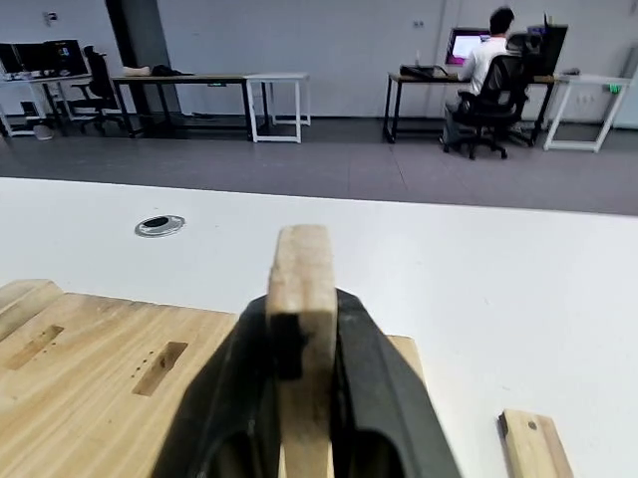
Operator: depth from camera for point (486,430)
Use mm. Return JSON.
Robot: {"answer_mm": 161}
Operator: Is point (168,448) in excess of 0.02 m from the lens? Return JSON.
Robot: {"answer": true}
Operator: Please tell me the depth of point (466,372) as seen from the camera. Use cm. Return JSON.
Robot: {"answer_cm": 18.7}
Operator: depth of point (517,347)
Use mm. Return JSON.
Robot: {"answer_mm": 202}
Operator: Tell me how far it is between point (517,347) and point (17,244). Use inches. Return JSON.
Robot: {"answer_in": 18.4}
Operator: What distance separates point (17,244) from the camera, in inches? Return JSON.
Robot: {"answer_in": 12.4}
